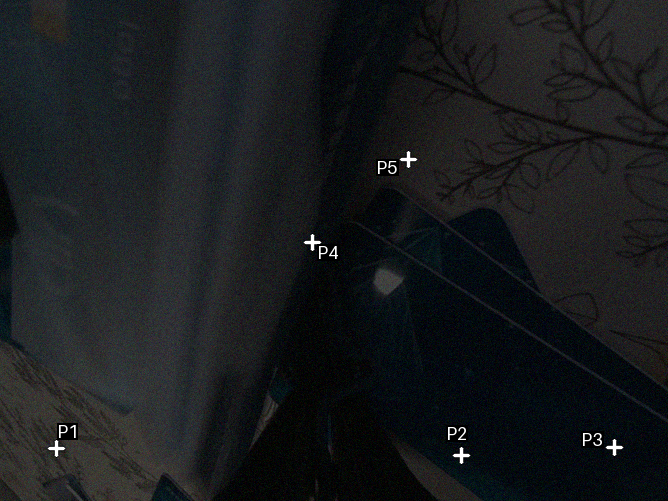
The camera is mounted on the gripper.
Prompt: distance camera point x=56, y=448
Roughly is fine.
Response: 211 mm

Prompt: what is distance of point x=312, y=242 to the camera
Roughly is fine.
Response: 78 mm

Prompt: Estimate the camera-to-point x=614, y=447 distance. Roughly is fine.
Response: 70 mm

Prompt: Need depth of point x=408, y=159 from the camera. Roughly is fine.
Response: 71 mm

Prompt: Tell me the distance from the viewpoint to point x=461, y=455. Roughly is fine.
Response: 85 mm

